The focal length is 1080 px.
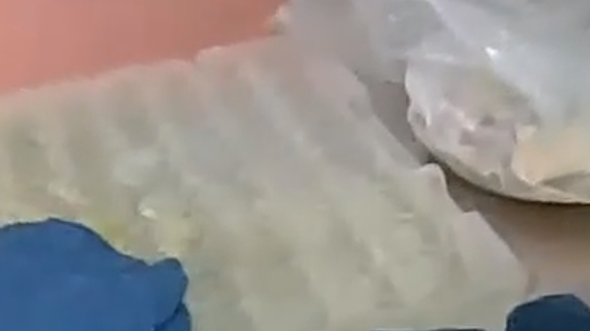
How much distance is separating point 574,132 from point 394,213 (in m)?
0.118

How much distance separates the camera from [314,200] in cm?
67.9

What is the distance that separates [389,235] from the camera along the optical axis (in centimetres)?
64.2

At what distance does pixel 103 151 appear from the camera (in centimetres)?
75.5

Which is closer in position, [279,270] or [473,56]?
[279,270]

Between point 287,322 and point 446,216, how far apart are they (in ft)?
0.435

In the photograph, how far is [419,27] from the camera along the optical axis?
0.767 metres

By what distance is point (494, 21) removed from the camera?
695 mm

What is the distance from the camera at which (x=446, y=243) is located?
0.626m

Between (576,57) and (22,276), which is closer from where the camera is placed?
(22,276)

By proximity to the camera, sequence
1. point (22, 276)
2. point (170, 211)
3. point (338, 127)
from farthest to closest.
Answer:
1. point (338, 127)
2. point (170, 211)
3. point (22, 276)

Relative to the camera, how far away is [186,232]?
2.162 ft

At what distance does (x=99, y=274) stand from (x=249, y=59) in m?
0.307

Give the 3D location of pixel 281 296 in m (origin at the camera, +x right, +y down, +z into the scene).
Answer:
(-0.007, 0.072, 0.592)

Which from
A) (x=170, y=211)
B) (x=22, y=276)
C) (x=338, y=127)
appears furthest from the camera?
(x=338, y=127)

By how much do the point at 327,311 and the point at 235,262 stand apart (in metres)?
0.072

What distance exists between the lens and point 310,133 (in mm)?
743

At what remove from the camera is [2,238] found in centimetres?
64.0

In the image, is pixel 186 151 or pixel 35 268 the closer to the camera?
pixel 35 268

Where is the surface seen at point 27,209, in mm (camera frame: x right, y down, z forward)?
(-174, 29, 694)

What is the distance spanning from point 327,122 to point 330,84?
5.3cm

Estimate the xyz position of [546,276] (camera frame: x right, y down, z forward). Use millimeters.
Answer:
(164, 73, 718)

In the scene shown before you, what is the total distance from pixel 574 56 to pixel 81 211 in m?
0.327
